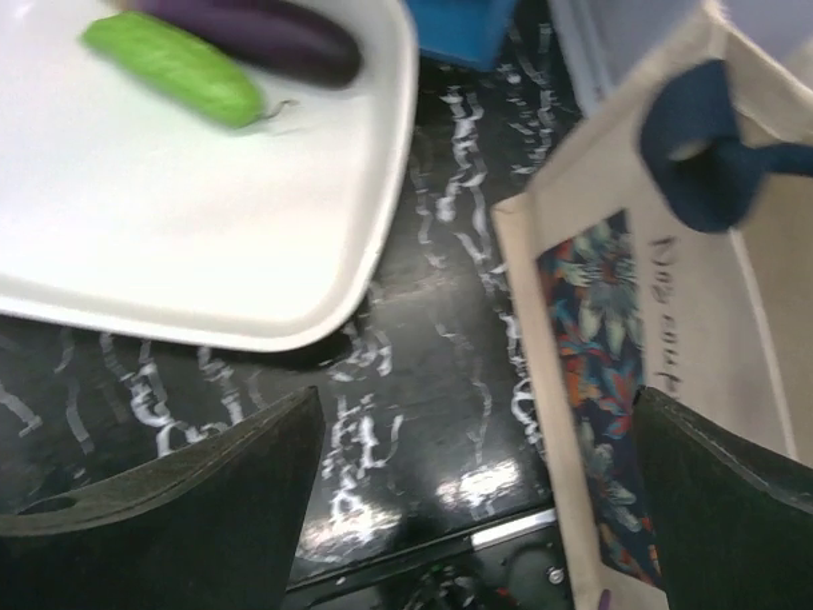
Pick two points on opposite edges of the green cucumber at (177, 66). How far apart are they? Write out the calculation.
Real size ≈ 4.6 cm
Opposite edges: (163, 92), (194, 36)
Size in the image = √((194 - 163)² + (92 - 36)²) = 64 px
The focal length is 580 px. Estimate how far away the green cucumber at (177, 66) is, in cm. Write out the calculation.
Depth = focal length · real size / size in the image = 580 · 4.6 / 64 = 41.7 cm
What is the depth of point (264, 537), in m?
0.11
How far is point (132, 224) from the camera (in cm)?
42.0
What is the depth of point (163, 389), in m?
0.42
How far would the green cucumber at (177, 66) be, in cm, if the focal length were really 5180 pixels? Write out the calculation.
Depth = focal length · real size / size in the image = 5180 · 4.6 / 64 = 372.3 cm
